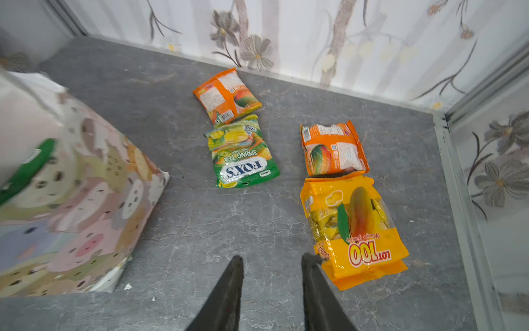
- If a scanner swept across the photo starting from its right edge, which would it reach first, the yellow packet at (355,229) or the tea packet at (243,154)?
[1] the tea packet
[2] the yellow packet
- 2
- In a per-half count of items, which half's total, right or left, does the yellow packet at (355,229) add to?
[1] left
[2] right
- 2
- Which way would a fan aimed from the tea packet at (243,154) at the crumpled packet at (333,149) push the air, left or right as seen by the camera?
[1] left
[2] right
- 2
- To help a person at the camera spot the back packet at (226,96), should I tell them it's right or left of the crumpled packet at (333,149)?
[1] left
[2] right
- 1
